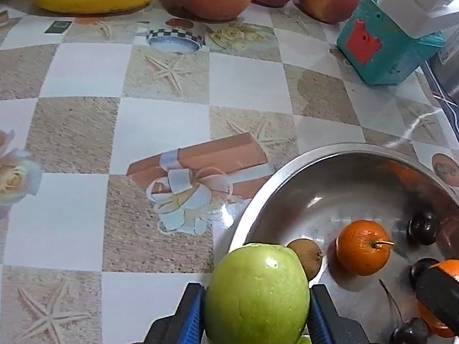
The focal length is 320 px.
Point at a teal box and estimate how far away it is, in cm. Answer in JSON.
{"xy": [382, 53], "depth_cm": 26.2}
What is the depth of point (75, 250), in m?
0.16
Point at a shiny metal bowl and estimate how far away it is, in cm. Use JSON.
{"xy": [331, 186], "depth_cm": 21.6}
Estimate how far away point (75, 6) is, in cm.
21.6
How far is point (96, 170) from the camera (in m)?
0.18
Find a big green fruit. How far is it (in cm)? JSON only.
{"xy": [257, 300], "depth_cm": 9.9}
